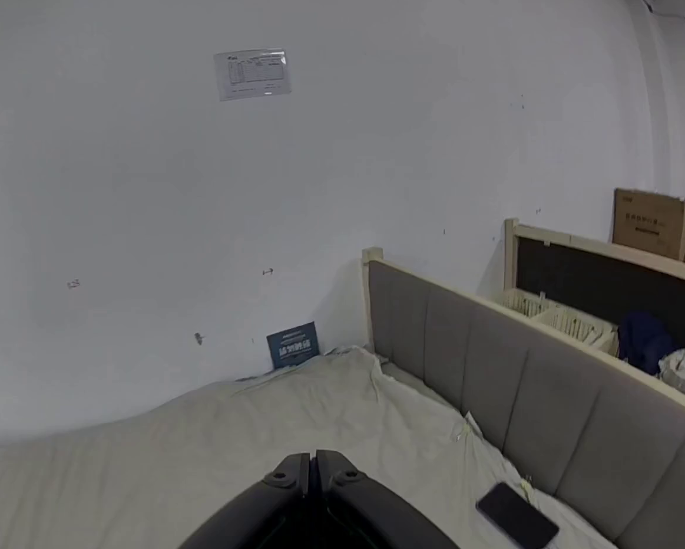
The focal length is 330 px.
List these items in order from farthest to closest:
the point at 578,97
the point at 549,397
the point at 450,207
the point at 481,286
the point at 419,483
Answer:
the point at 578,97, the point at 481,286, the point at 450,207, the point at 419,483, the point at 549,397

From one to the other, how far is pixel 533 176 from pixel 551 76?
66.5 cm

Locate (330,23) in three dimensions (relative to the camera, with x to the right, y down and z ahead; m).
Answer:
(-0.025, -0.871, 0.962)

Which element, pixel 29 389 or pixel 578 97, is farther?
pixel 578 97

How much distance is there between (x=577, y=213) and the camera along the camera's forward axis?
5.957ft

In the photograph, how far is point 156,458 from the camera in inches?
27.08

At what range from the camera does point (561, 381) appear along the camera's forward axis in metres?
0.466

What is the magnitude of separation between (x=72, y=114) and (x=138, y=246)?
46.5cm

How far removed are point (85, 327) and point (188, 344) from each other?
0.343 m

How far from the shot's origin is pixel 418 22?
109.6 cm

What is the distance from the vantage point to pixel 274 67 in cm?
92.4

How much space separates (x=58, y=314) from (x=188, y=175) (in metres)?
0.592

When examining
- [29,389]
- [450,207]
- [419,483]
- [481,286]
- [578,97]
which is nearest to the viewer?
[419,483]

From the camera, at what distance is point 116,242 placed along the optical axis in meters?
0.830

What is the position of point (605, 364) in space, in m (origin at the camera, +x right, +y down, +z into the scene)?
(0.408, 0.125, 0.402)

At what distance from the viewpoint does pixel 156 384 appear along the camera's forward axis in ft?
3.119

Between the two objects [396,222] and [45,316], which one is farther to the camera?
[396,222]

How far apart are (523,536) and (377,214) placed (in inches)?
40.85

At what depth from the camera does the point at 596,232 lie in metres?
1.995

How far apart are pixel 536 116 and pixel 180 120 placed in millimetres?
1671

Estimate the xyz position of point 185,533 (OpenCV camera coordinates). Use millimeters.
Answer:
(-308, 510, 478)

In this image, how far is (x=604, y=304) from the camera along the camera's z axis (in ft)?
3.688

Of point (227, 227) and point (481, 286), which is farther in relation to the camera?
point (481, 286)
